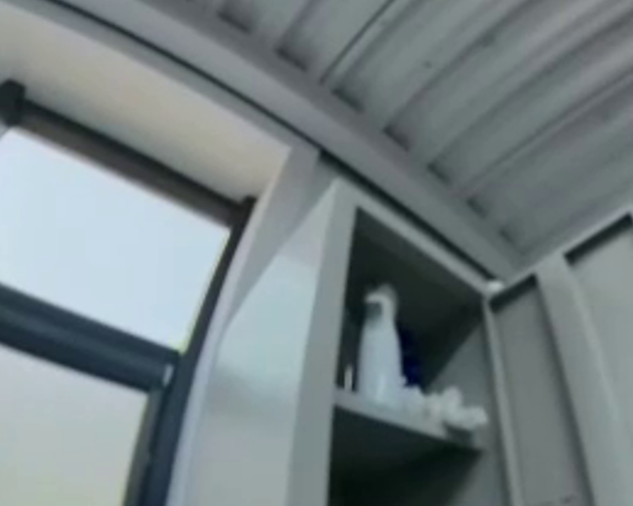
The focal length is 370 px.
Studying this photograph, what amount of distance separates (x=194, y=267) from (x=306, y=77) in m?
0.76

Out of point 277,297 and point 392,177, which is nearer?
point 277,297

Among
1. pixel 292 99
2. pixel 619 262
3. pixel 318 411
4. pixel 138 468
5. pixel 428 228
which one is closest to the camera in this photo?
pixel 318 411

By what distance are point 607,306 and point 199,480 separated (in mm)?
570

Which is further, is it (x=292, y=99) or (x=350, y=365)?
(x=292, y=99)

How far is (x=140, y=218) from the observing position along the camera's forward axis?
123.8 centimetres

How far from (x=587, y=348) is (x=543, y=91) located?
129.0 cm

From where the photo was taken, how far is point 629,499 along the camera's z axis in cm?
18.9

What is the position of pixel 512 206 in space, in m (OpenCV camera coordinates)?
(0.867, -0.261, 1.595)

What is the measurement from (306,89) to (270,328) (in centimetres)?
113.4

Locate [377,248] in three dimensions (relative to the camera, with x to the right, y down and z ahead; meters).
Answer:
(0.077, -0.008, 0.488)

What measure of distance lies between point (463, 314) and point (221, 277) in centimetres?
77.6

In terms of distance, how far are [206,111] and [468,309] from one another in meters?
1.04

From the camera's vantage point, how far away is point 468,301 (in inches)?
20.92

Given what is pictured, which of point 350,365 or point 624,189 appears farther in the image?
point 624,189

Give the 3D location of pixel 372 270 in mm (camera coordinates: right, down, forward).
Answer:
(75, 22, 515)

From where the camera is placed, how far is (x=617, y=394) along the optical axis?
0.879 feet

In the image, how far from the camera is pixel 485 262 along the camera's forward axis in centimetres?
160.5

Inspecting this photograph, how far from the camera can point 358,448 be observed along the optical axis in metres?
0.43

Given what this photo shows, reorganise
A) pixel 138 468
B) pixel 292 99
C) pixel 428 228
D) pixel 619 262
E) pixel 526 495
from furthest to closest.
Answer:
pixel 428 228, pixel 292 99, pixel 138 468, pixel 619 262, pixel 526 495

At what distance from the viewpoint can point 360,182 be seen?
4.745ft

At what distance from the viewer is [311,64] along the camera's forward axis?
1.40 meters

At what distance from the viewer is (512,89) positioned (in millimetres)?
1278
